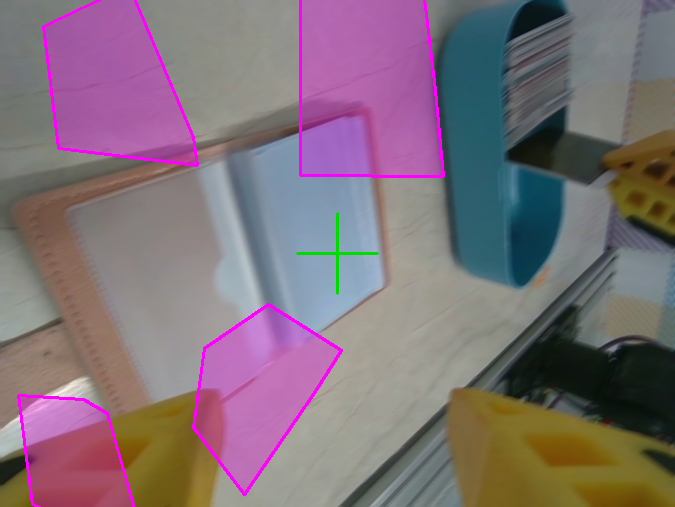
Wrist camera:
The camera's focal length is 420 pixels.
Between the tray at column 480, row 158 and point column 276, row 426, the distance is 190 mm.
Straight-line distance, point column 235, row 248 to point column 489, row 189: 163 mm.
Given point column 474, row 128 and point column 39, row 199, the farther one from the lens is point column 474, row 128.
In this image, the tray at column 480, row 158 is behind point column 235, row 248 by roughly 74 mm.
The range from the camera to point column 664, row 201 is 227 mm.
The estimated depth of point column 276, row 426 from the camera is 216 mm.
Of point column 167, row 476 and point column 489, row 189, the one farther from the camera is point column 489, row 189.
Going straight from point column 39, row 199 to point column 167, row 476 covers 102 mm.
